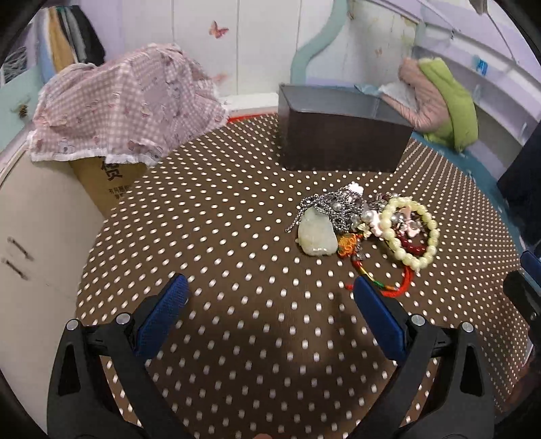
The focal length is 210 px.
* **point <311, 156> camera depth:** 20 cm
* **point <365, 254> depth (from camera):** 15 cm
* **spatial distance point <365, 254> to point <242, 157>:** 16 cm
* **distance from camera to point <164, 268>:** 14 cm
